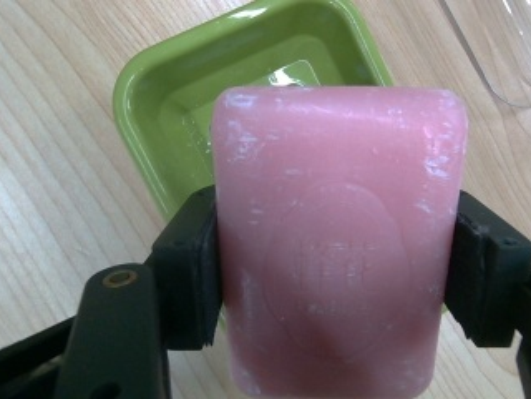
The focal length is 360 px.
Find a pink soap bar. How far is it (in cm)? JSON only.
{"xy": [339, 157], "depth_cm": 7.0}
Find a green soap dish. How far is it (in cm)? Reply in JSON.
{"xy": [296, 42], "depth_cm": 13.2}
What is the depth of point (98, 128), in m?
0.146
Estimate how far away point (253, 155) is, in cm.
7.1
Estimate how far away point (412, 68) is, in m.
0.164
